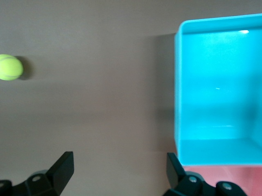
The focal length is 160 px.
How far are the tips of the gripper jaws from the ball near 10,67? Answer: About 15.2 inches.
